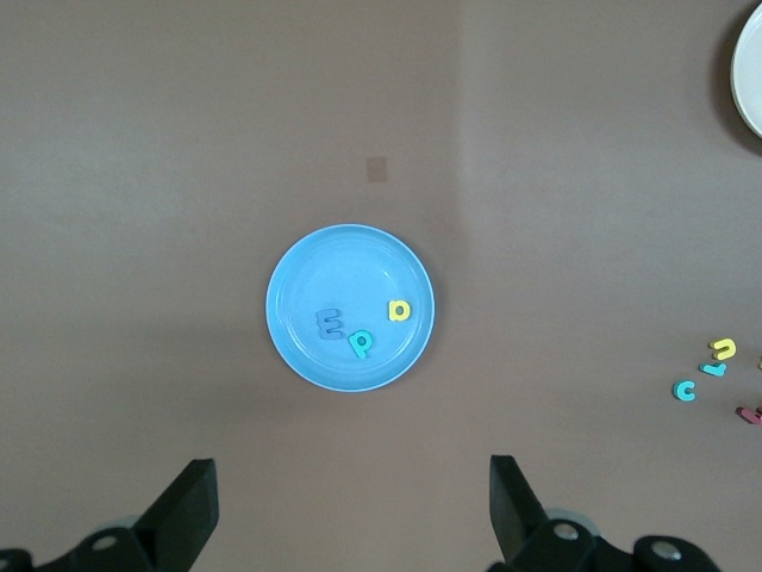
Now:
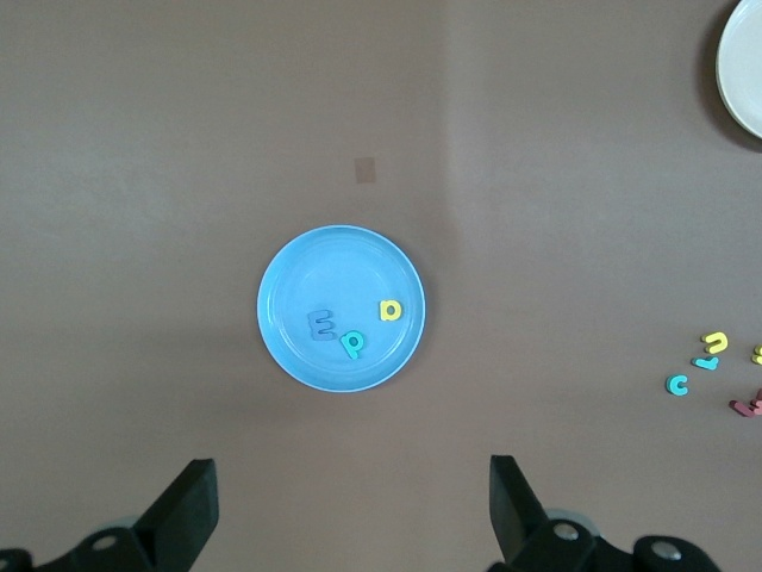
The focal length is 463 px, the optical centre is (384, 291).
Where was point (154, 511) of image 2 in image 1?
on the gripper
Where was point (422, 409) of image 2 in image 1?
[428, 410]
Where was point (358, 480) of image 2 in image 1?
[363, 480]
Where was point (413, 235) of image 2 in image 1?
[424, 235]
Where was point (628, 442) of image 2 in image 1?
[633, 447]
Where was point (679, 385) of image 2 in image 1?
[686, 391]
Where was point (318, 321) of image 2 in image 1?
[326, 319]
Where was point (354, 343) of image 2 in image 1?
[362, 343]
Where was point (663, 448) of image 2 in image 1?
[669, 453]
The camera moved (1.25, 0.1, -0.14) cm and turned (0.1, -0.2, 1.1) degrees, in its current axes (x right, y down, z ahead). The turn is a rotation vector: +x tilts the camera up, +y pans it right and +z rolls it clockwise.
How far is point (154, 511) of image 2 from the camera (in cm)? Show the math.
Same point in image 1: it moves with the camera, so can't triangulate
Depth: about 11.7 cm
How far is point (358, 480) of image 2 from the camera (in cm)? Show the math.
Same point in image 1: (363, 480)
Lens distortion: small
Corrected for the turn = (363, 480) rotated by (-0.1, 0.2, -1.1) degrees = (368, 481)
Parallax in x = 368 - 358 = 10 px
Pixels from centre = 368 - 384 = -16 px
Depth = (focal length * move right - pixels from centre * move ahead) / parallax = (463 * 1.25 - (-16) * (-0.14)) / 10 = (578.75 - 2.24) / 10 = 576.51 / 10 = 57.7 cm
